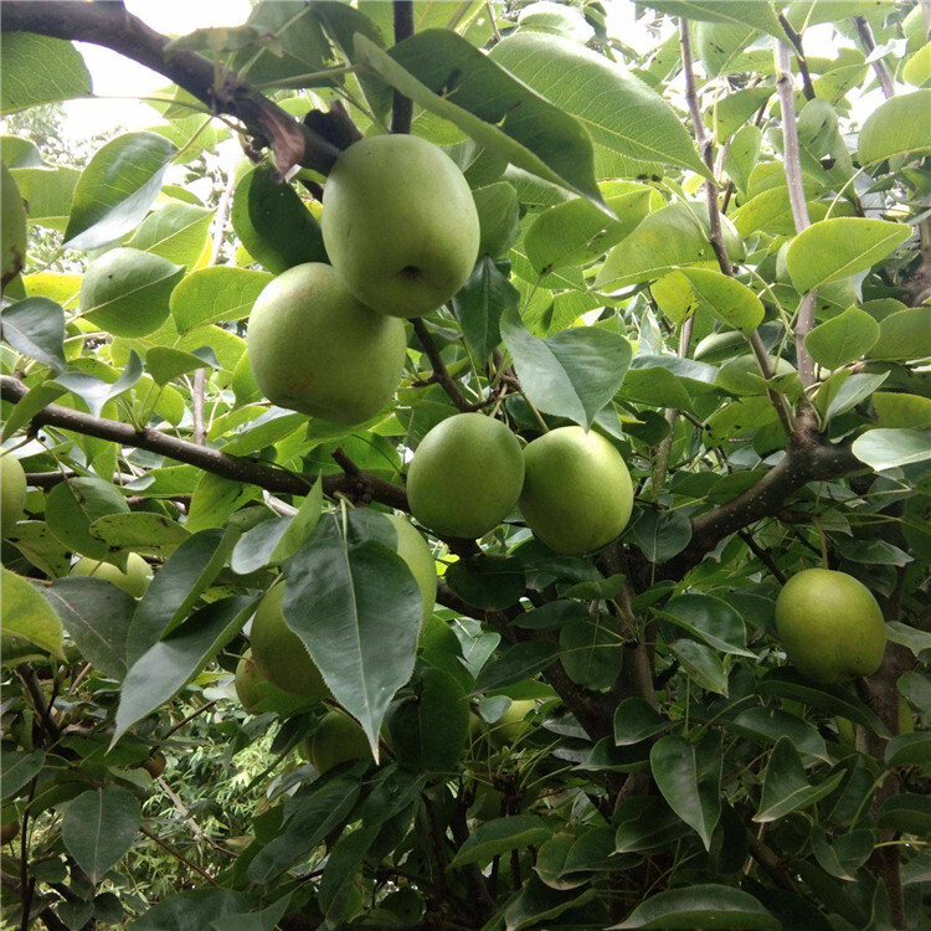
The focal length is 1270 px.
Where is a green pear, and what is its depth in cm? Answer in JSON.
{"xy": [400, 224], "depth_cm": 54.6}
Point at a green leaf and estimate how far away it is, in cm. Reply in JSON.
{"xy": [487, 107], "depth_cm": 52.5}
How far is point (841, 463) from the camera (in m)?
0.777
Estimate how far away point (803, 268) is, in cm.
78.9
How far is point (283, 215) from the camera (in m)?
0.652
